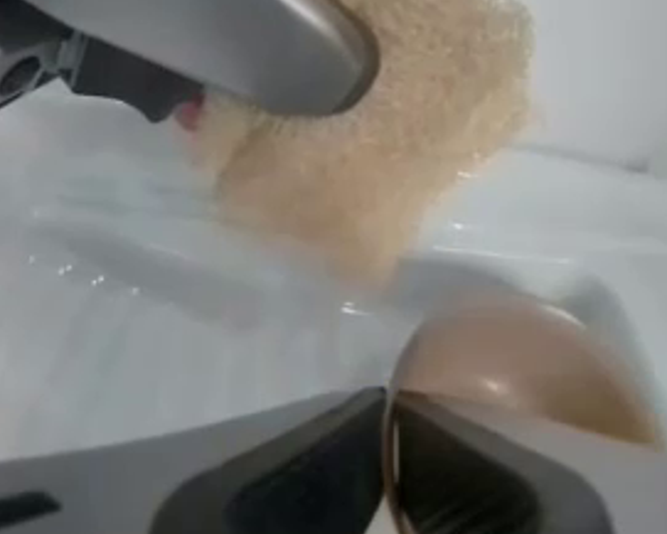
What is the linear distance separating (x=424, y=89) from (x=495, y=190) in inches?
4.81

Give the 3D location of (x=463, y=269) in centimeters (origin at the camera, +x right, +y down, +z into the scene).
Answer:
(6.2, 0.2, 17.0)

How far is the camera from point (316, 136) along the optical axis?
89 millimetres

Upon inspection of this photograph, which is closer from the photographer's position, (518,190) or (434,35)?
(434,35)

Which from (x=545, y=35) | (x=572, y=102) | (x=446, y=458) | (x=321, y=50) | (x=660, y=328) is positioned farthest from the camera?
(x=572, y=102)

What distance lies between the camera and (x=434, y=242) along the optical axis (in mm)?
171

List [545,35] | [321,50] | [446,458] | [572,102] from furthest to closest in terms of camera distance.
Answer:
[572,102], [545,35], [446,458], [321,50]

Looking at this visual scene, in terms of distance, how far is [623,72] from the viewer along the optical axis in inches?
6.69

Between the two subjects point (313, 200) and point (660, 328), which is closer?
point (313, 200)

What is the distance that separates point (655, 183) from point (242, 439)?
27.0 cm

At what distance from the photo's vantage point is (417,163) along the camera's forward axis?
0.094 metres

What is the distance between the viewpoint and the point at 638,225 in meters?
0.172

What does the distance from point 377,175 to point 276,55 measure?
4.1 cm

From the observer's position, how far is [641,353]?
0.130 meters

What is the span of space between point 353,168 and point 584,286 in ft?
0.453

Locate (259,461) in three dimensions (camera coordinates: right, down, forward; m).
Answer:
(-0.016, 0.040, 0.075)

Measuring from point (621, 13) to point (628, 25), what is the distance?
10 millimetres

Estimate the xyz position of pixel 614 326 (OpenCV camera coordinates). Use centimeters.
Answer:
(12.7, 3.1, 14.3)

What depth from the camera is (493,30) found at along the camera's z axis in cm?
6.7

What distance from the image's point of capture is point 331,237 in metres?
0.104

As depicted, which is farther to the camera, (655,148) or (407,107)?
(655,148)

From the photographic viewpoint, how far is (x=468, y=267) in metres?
0.169

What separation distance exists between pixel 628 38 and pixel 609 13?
23 millimetres
